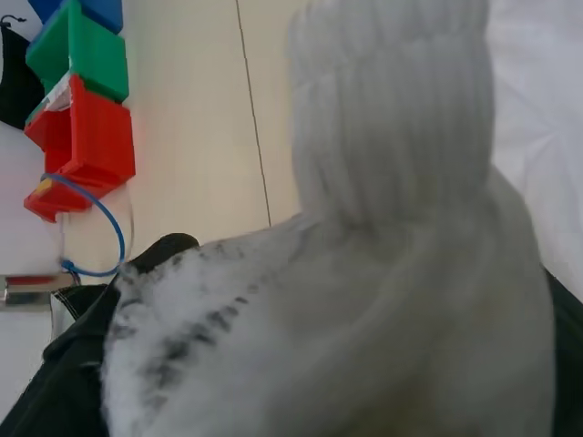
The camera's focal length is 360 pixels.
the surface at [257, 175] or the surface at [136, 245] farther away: the surface at [136, 245]
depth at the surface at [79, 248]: 21 inches
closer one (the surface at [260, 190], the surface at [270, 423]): the surface at [270, 423]
